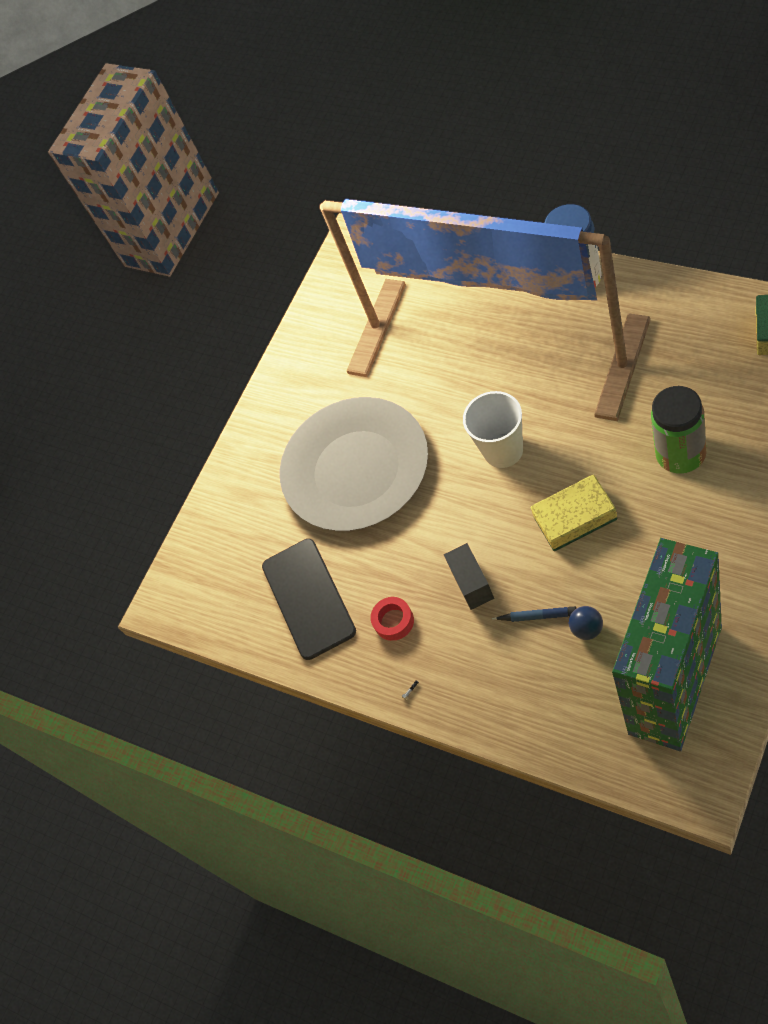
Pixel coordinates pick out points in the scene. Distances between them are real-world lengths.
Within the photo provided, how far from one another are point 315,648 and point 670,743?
443 millimetres

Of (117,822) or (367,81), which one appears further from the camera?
(367,81)

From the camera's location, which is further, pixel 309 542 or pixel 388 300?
pixel 388 300

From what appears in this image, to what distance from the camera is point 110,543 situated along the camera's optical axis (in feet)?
9.039

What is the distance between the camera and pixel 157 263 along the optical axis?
304.2cm

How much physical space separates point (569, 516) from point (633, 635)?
0.978ft

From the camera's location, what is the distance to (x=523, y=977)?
4.497 feet

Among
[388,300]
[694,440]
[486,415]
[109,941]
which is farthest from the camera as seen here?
[109,941]

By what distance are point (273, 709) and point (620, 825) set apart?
27.59 inches

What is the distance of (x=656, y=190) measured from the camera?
2.837m

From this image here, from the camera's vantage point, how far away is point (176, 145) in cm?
296.6

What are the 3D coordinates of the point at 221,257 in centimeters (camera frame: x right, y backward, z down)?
(-39.4, -306.9, -61.7)

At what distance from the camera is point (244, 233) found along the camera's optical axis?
3.088 meters

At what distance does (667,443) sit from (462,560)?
280 millimetres

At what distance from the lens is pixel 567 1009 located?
1.518 metres

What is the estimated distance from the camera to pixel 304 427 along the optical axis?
5.608 ft

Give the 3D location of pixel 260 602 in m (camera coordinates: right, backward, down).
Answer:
(-0.158, -1.622, 0.116)
